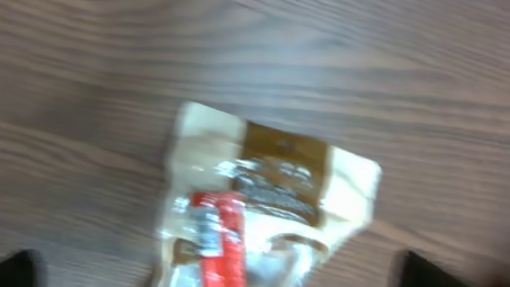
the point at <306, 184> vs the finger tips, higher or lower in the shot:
higher
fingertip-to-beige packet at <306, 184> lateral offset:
7 cm right
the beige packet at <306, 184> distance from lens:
26 cm
